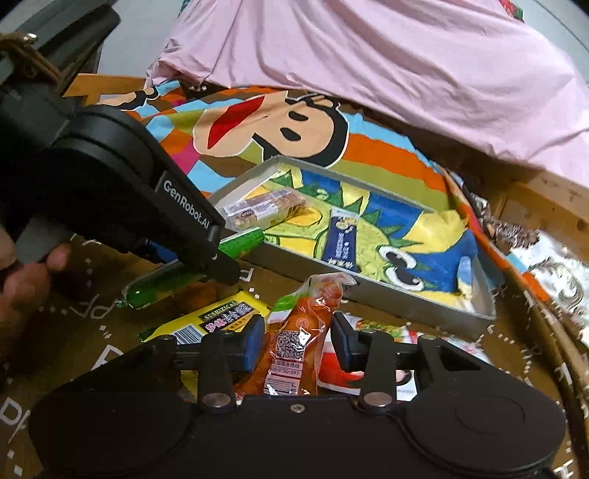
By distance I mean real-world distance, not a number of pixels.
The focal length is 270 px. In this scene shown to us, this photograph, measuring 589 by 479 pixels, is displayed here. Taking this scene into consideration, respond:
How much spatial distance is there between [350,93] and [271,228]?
49.3 centimetres

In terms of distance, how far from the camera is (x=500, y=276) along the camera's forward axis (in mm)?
308

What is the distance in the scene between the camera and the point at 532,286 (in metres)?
0.283

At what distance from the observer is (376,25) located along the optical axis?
0.538m

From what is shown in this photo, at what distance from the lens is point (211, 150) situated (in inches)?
16.89

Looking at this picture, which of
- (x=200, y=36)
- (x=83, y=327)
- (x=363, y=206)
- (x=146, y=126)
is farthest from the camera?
(x=200, y=36)

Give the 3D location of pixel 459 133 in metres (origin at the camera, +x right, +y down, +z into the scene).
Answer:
(0.400, -0.299, 0.551)

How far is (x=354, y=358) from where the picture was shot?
0.305 ft

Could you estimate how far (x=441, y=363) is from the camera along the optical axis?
7.0 cm

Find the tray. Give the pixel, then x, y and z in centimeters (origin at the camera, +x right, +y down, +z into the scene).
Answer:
(368,295), at (6.7, 4.0, 25.5)

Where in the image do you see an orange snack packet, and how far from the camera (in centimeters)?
[295, 343], 12.6 centimeters

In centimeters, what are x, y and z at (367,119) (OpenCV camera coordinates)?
(17.1, -32.9, 60.7)

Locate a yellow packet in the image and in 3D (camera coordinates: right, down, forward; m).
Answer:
[221, 317], at (-0.053, 0.044, 0.182)

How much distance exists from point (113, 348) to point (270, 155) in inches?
17.02

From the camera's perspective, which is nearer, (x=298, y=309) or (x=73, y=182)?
(x=73, y=182)

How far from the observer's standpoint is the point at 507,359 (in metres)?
0.207

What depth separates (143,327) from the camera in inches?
6.01

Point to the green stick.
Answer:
(239, 241)

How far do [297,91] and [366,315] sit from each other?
1.899 feet

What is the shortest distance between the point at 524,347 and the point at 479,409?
28.9cm

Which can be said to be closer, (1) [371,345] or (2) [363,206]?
(1) [371,345]
